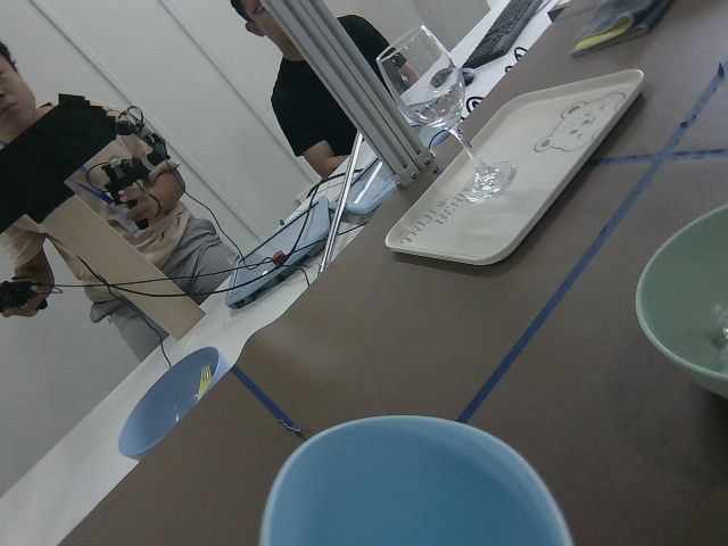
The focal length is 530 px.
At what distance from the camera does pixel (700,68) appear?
54.8 cm or so.
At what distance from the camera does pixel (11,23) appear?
207.0 cm or so.
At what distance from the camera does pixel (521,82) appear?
83.1 cm or so.
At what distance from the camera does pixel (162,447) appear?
68.1 cm or so.
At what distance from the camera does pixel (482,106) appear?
85.9 cm or so.
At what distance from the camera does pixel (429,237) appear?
64.3 cm or so.
